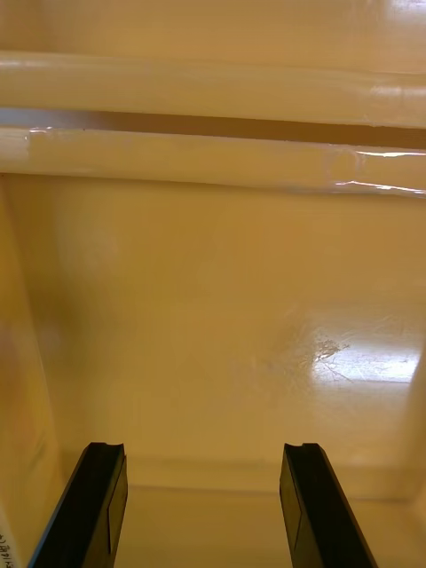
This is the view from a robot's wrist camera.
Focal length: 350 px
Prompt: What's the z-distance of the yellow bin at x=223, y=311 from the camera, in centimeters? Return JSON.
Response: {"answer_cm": 21.7}

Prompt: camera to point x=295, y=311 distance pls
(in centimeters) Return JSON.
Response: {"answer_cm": 21.6}

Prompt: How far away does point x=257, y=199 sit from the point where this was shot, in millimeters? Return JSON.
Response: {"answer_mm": 186}

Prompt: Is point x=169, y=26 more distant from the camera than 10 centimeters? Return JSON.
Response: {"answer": true}

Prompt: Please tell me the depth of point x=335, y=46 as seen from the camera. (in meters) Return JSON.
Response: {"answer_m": 0.154}

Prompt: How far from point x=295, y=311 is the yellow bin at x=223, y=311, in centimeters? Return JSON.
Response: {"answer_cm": 4.4}

